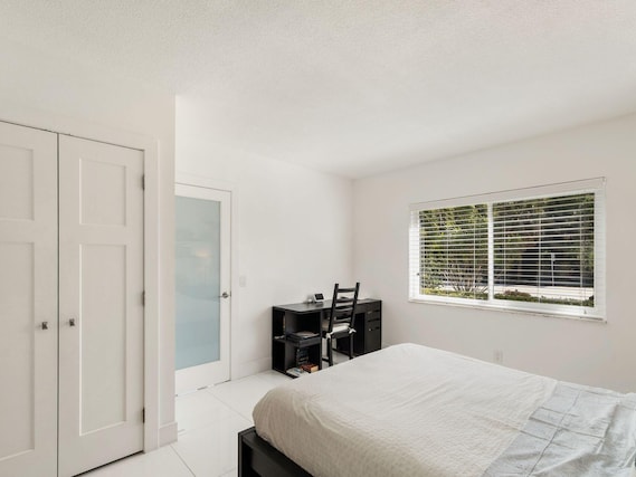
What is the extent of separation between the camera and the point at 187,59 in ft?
6.50

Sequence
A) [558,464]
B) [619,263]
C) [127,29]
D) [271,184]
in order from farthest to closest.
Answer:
1. [271,184]
2. [619,263]
3. [127,29]
4. [558,464]

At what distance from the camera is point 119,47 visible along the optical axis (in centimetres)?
185

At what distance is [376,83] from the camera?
7.52ft

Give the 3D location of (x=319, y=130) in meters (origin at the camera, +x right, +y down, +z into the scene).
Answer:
(0.00, -0.99, 3.10)

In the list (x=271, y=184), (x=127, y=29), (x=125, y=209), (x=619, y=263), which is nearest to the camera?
(x=127, y=29)

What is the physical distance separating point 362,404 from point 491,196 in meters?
2.87

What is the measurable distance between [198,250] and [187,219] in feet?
1.08

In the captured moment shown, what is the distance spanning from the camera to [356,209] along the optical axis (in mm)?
4976

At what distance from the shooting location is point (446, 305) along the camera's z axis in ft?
12.9

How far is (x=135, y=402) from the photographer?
7.13 ft

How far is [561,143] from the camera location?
3213mm

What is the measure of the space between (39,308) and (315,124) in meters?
2.37

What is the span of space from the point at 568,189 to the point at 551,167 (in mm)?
255

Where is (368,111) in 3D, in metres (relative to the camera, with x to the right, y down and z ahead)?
(0.40, -1.02, 2.72)

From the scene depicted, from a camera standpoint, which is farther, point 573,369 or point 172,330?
point 573,369

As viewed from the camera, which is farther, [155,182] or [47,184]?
[155,182]

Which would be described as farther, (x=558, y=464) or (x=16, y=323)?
(x=16, y=323)

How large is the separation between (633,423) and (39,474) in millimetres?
2932

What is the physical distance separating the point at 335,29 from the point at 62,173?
1.74 meters

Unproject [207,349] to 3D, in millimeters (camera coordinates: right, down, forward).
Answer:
(-1125, 1119, 3388)

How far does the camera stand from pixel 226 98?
2475 millimetres

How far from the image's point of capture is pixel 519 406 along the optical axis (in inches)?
65.8
